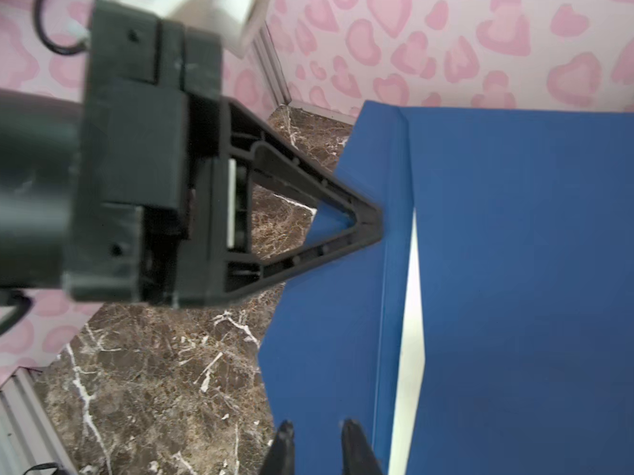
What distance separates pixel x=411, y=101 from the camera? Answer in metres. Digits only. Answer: 0.57
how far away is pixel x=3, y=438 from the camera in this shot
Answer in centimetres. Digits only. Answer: 50
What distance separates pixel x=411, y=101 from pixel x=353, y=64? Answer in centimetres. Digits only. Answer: 12
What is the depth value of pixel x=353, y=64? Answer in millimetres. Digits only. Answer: 599
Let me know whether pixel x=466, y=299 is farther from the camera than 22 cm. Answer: no
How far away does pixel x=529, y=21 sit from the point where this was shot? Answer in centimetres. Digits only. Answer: 40
